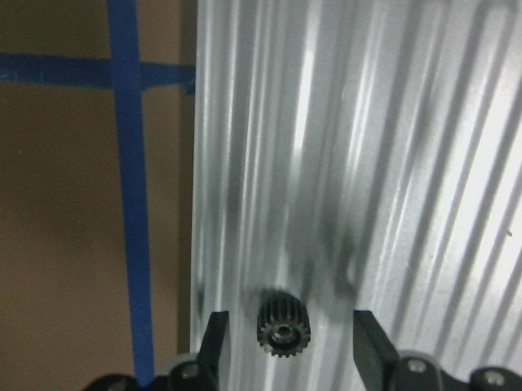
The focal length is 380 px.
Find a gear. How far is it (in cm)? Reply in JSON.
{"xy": [283, 323], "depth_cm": 14.7}
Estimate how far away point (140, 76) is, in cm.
13.0
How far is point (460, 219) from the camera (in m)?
0.141
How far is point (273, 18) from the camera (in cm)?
12.0
